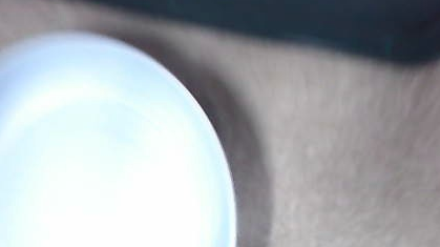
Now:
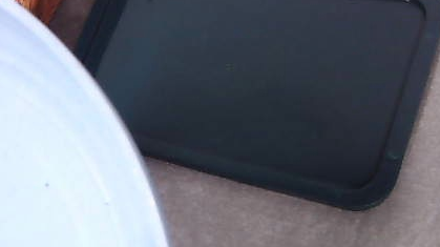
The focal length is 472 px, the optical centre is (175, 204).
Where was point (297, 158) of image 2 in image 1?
out of view
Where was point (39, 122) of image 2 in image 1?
out of view
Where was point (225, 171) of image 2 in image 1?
[226, 25]
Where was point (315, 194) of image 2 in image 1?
[354, 50]
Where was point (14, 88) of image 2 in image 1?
out of view
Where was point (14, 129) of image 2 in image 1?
out of view
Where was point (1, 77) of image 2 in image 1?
out of view
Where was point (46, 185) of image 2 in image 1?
out of view
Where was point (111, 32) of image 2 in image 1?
out of view
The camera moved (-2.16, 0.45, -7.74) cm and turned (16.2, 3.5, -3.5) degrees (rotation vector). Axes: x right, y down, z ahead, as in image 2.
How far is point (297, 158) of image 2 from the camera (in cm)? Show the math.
Same point in image 1: out of view, so can't triangulate
Depth by eye ≈ 32.3 cm
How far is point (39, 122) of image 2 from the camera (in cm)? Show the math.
Same point in image 1: out of view, so can't triangulate
Depth by eye ≈ 14.6 cm
